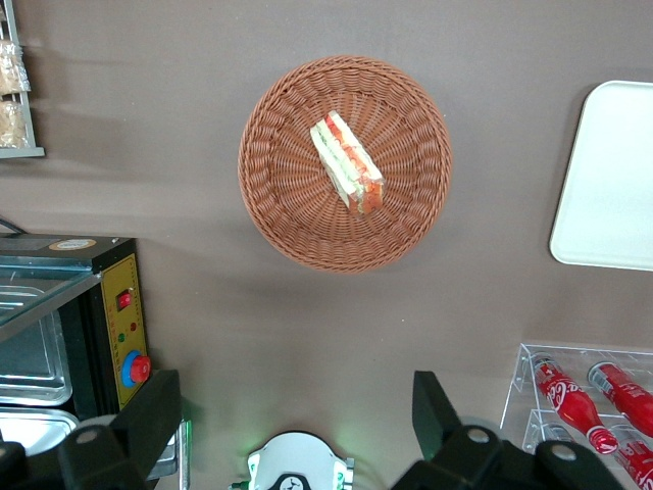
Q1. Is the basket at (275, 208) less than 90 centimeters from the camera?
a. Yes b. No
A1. a

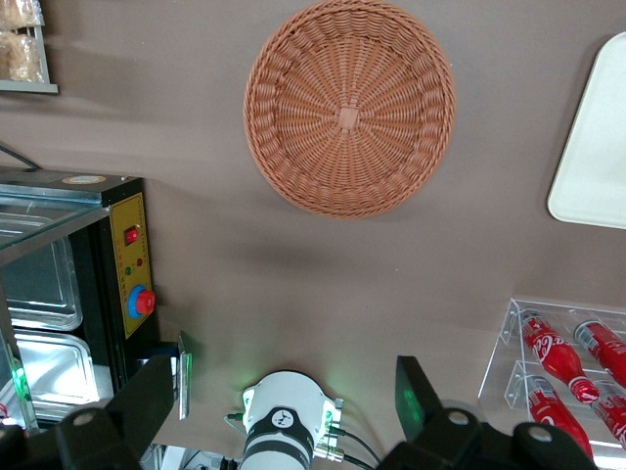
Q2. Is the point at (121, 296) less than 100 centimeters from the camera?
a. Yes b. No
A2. a

